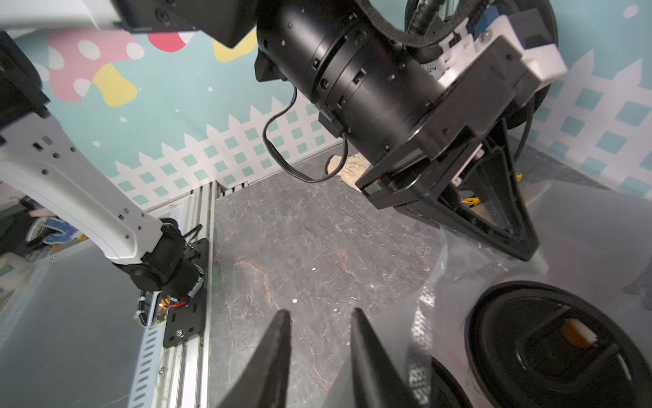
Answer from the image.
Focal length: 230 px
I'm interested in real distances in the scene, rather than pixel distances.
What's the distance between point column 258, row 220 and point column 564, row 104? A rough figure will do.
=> 654 mm
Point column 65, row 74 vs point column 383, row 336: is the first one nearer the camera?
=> No
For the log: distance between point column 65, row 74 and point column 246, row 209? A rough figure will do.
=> 427 mm
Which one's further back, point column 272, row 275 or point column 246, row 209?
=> Point column 246, row 209
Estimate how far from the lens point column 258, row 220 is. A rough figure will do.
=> 533 mm
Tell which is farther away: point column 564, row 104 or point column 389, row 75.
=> Point column 564, row 104
